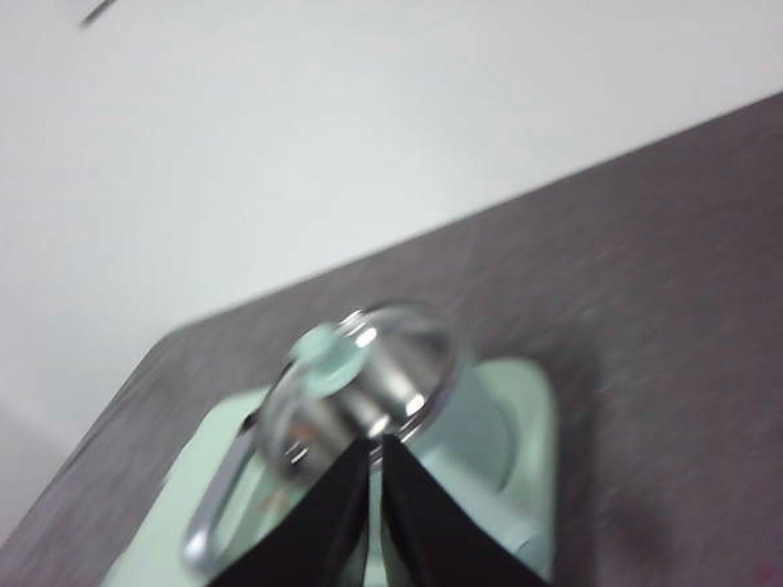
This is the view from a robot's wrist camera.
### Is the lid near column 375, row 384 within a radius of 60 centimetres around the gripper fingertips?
Yep.

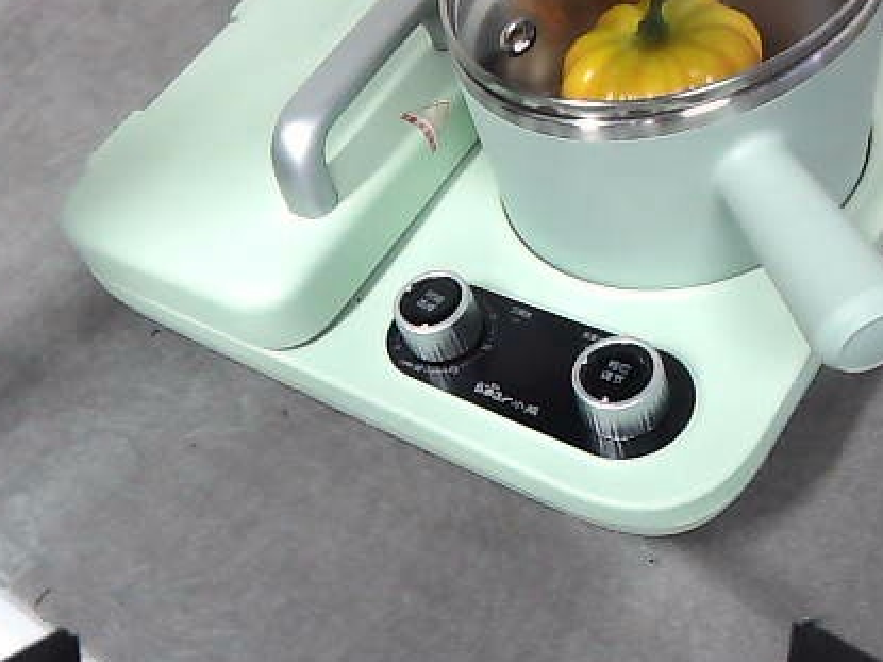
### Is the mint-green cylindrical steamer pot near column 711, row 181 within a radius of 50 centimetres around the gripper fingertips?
Yep.

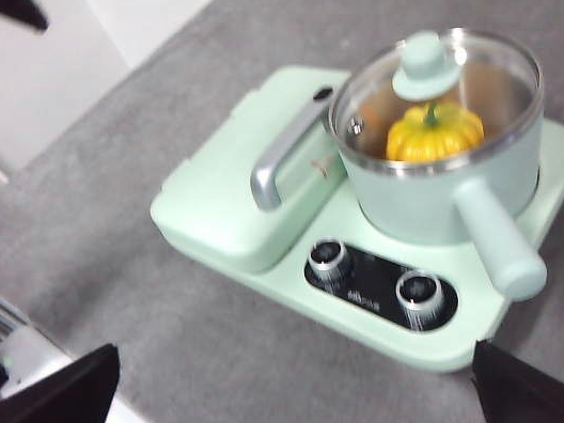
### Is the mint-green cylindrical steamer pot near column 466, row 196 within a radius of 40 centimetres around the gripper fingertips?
Yep.

